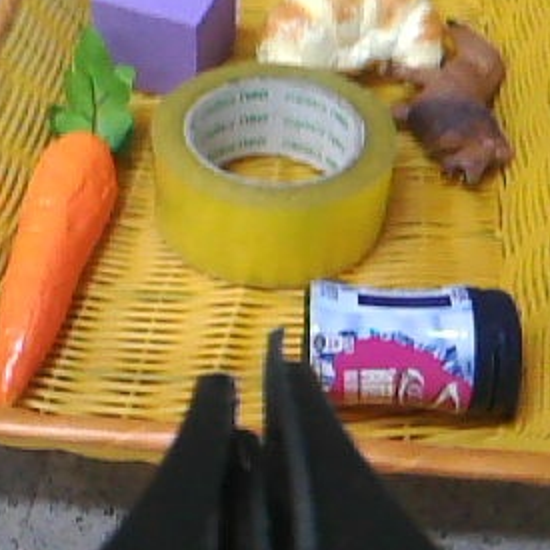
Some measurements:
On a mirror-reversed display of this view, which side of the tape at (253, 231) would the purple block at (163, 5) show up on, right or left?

right

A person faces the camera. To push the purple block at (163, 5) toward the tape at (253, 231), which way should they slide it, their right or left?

left

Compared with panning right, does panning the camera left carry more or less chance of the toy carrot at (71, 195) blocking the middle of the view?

more

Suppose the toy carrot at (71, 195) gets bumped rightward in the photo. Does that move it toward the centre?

yes

